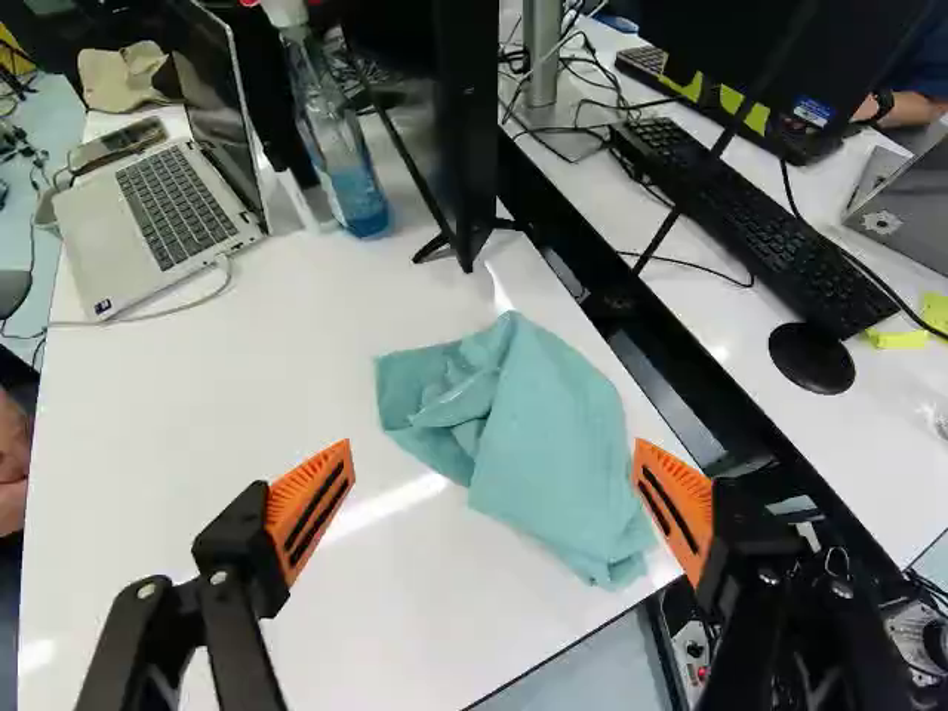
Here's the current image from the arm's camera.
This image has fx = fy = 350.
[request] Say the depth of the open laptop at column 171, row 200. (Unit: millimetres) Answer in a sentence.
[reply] The camera is separated from the open laptop at column 171, row 200 by 501 millimetres.
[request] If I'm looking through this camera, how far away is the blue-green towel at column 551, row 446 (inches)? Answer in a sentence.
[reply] In this image, the depth of the blue-green towel at column 551, row 446 is roughly 13 inches.
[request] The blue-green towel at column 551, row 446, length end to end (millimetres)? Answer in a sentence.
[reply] Measured along its longest side, the blue-green towel at column 551, row 446 is about 290 millimetres.
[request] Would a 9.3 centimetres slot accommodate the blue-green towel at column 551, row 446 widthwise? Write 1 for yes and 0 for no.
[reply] 0
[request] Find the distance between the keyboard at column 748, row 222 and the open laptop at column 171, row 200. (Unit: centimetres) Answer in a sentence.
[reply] The direct distance between the keyboard at column 748, row 222 and the open laptop at column 171, row 200 works out to 79 centimetres.
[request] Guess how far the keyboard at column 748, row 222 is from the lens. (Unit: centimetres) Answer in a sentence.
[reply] In camera coordinates, the keyboard at column 748, row 222 has a depth of 45 centimetres.
